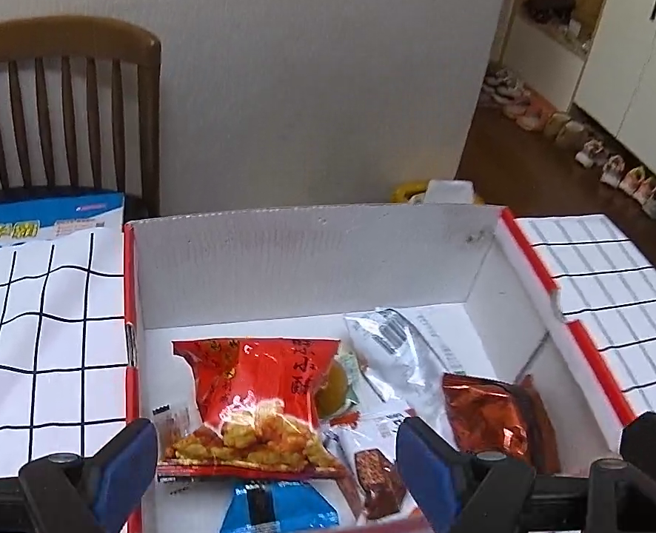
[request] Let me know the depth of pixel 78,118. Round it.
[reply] approx. 97 cm
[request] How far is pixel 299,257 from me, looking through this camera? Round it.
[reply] approx. 40 cm
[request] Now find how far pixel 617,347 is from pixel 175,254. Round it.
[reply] approx. 40 cm
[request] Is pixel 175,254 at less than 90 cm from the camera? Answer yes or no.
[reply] yes
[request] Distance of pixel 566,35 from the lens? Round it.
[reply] approx. 244 cm
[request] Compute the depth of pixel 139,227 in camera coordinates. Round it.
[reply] approx. 34 cm
